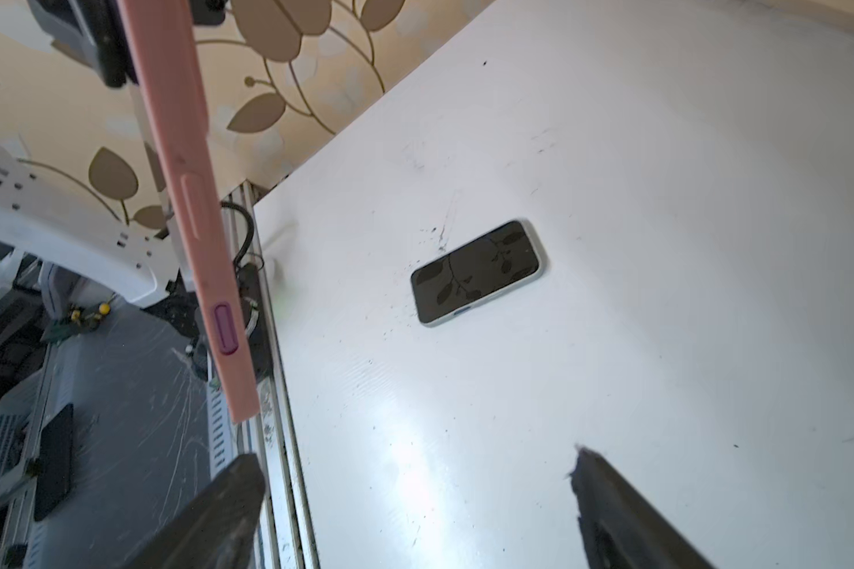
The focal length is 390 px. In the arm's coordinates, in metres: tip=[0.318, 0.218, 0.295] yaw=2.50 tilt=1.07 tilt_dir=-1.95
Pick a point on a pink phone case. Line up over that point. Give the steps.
Pink phone case: at (168, 38)
Going straight down, the gripper lands at: (562, 503)
Gap right in the image ~ -0.028 m
Gap up in the image ~ 0.081 m
Image right, in the arm's axes = (cos(yaw), sin(yaw)) = (cos(2.50), sin(2.50)) = (-0.801, 0.598)
Image up, in the arm's axes = (-sin(yaw), cos(yaw)) = (-0.598, -0.801)
Move = gap right * image right + gap up * image up = -0.028 * (-0.801, 0.598) + 0.081 * (-0.598, -0.801) = (-0.026, -0.082) m
New position = tip + move = (0.318, 0.218) + (-0.026, -0.082) = (0.292, 0.136) m
Length of the move = sqrt((-0.026)**2 + (-0.082)**2) = 0.086 m
Lined up before moving (within 0.02 m)? 0.086 >= 0.02, so no
